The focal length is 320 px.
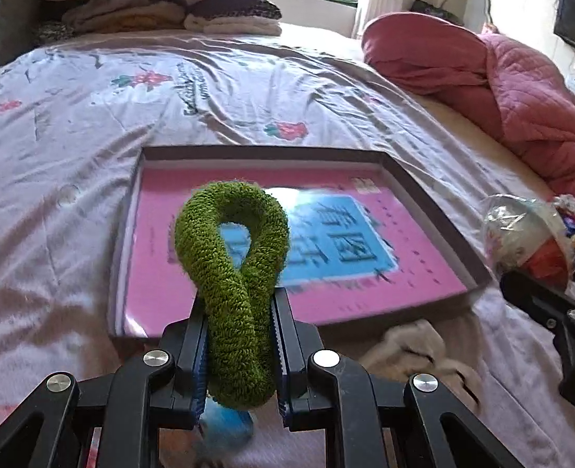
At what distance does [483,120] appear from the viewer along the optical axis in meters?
0.713

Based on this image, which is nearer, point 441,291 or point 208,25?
point 441,291

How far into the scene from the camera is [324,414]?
66 millimetres

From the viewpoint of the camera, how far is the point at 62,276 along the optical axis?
0.203 metres

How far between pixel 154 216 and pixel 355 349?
0.670 feet

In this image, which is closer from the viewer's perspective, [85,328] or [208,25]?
[85,328]

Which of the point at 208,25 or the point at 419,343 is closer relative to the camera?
the point at 419,343

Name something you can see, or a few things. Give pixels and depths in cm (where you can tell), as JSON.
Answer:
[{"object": "fuzzy green looped fabric ring", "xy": [231, 267]}, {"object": "pink-and-blue printed sheet", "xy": [398, 231], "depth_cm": 32.3}, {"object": "lilac strawberry-print bedsheet", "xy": [4, 220], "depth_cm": 21.6}]

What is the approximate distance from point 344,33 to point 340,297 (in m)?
3.122

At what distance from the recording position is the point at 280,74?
0.634 m

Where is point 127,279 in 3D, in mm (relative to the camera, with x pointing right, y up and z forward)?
(-115, -35, 213)

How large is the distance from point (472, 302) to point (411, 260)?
0.240 ft

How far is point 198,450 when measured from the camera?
5.72 inches

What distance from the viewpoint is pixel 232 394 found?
85mm

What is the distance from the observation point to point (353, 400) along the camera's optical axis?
6.4cm

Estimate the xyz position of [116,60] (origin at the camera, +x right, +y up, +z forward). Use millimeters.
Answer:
(-369, 382, 564)

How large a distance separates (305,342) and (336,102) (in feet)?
1.862

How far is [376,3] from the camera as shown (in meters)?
2.320
